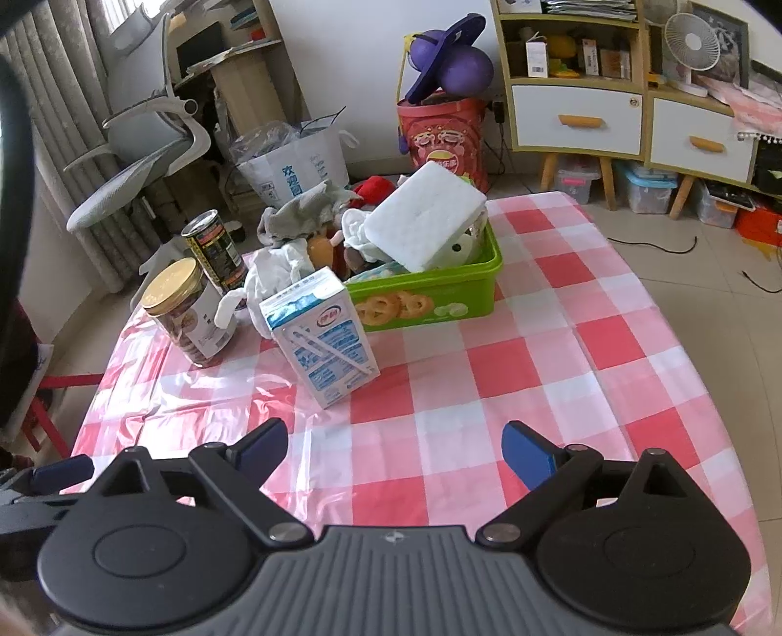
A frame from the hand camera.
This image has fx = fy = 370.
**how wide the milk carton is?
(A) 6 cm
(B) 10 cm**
A

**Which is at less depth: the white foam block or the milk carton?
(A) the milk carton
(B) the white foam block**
A

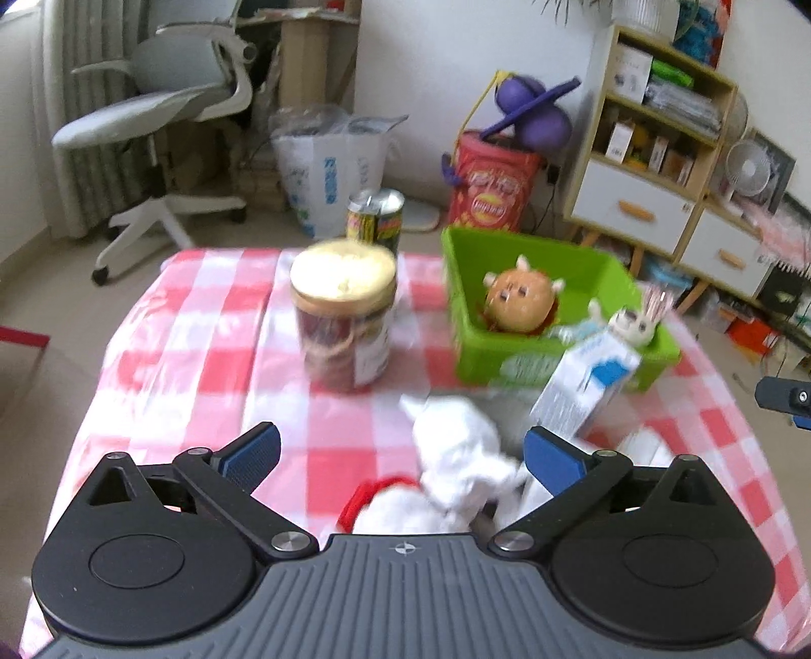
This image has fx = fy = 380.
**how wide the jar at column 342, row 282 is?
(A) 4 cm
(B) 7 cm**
B

